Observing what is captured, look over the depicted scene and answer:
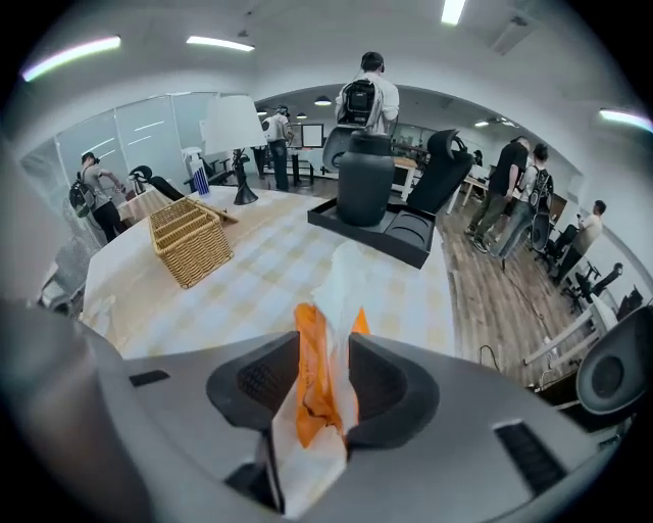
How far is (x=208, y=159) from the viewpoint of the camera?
2641 millimetres

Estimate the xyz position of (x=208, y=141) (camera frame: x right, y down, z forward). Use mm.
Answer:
(-373, -375, 348)

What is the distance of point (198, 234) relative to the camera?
8.57 inches

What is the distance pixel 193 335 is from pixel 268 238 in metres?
0.25

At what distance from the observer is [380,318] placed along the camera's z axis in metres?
0.21

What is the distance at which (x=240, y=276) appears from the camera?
0.26 meters

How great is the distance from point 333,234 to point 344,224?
38 millimetres

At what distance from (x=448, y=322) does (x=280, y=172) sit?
3043 millimetres

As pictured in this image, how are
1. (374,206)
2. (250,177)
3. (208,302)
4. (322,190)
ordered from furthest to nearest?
(250,177), (322,190), (374,206), (208,302)

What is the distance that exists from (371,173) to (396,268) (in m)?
0.21

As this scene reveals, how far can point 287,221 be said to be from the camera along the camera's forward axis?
417mm

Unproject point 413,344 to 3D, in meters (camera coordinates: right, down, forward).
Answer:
(0.120, 0.117, 0.177)

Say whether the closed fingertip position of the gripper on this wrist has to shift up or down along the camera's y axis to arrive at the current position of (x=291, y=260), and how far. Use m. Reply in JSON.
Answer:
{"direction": "up", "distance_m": 0.049}

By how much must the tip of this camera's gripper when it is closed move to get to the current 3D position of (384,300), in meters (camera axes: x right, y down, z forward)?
(0.101, 0.014, 0.126)

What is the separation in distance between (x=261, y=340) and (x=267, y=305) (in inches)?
5.80

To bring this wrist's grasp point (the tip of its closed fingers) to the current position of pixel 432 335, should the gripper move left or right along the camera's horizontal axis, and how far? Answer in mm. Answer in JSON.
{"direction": "right", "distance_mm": 162}

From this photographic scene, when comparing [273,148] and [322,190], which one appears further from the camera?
[322,190]

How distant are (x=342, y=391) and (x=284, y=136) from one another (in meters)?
3.33

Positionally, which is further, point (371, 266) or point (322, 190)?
point (322, 190)

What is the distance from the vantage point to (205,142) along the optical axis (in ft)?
1.15

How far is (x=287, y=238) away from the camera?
1.158 ft

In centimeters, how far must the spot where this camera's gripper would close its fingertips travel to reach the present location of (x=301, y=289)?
14.4

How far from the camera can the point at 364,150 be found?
285mm

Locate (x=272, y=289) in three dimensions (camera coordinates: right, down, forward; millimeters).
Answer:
(-87, 51, 245)

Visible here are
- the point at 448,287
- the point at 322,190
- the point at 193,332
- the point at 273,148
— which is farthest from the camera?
the point at 322,190

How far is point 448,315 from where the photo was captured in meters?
0.21

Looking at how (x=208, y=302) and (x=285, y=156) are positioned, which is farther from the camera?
(x=285, y=156)
